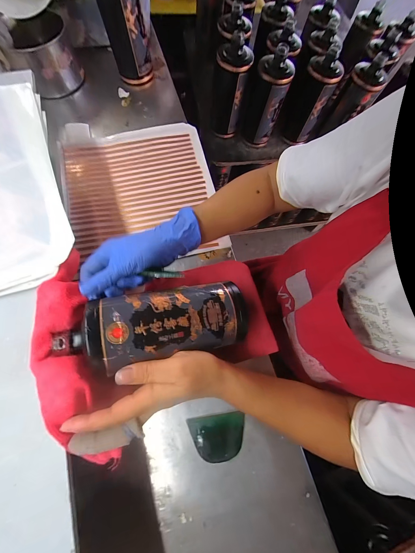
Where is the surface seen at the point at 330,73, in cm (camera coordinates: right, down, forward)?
(26.7, -43.9, 48.1)

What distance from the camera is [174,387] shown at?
20.5 cm

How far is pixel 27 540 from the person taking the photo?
11.05 inches

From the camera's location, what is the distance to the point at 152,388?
0.677 ft

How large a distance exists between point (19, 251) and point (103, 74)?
1.760 feet

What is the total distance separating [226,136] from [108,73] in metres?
0.32

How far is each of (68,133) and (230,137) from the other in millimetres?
389

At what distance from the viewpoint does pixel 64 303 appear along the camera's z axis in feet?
0.75

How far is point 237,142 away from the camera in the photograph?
608 millimetres

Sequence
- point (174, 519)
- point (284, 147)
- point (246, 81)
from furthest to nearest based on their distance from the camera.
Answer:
point (284, 147) → point (246, 81) → point (174, 519)

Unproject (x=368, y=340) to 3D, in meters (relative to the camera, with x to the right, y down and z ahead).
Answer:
(0.170, 0.068, 0.234)

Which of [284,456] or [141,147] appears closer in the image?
[284,456]

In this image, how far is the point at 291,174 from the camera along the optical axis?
0.29m

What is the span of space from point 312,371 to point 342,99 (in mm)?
619

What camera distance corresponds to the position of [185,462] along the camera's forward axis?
30.5cm

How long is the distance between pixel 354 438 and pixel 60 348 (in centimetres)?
32.6

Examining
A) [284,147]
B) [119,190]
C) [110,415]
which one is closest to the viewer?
[110,415]

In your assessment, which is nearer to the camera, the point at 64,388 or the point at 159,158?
the point at 64,388

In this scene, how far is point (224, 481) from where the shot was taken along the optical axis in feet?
0.99

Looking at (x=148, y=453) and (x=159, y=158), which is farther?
(x=159, y=158)

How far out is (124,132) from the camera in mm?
462

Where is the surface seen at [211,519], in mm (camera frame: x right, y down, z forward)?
(5, 319, 292)

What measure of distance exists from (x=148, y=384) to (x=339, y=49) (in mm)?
715
